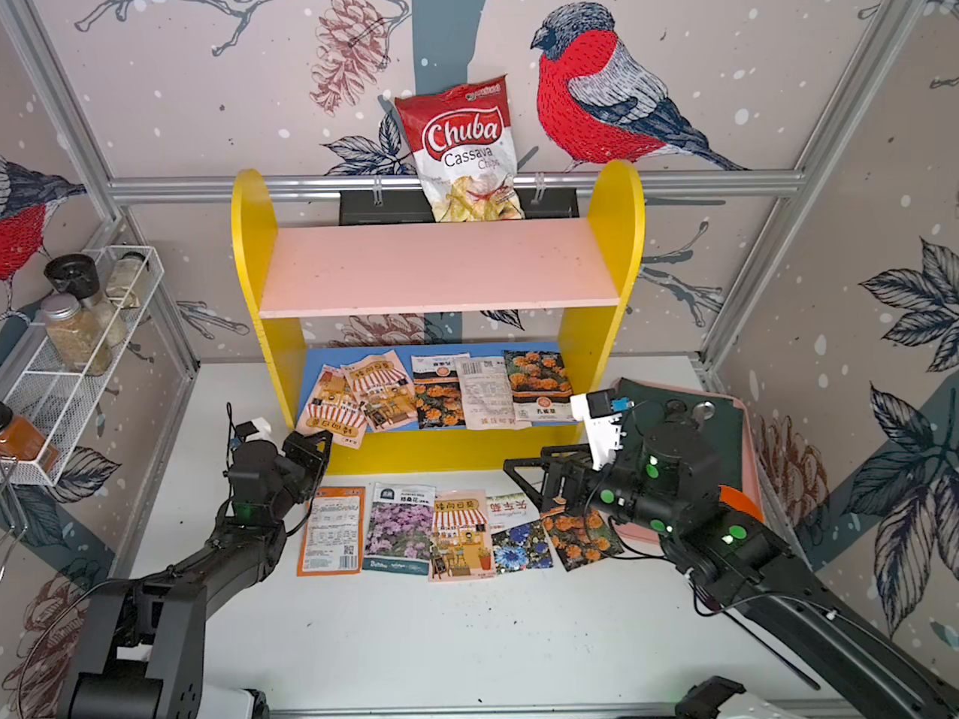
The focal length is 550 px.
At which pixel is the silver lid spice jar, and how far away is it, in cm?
(74, 336), 72.5 cm
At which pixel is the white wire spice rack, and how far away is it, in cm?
(61, 373), 78.5 cm
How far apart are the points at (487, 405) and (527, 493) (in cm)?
32.7
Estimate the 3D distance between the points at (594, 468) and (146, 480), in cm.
89.2
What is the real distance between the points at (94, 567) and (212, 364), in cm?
49.1
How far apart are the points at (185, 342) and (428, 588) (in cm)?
77.4
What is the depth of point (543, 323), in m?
1.225
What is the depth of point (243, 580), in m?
0.617
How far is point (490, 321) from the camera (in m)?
1.232
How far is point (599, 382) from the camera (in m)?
0.868
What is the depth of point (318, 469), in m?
0.802
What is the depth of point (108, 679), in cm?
44.4
